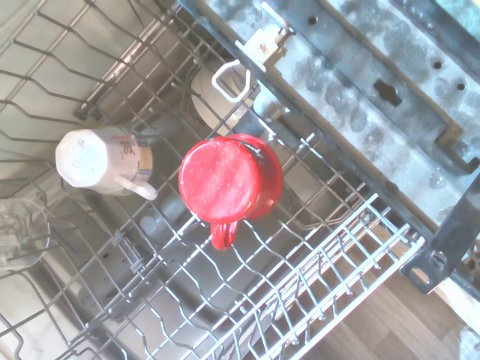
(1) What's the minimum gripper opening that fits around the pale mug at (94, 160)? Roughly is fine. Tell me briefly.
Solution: The pale mug at (94, 160): about 104 millimeters.
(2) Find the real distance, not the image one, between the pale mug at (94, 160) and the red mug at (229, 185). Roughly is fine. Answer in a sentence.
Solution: I get 149 millimeters.
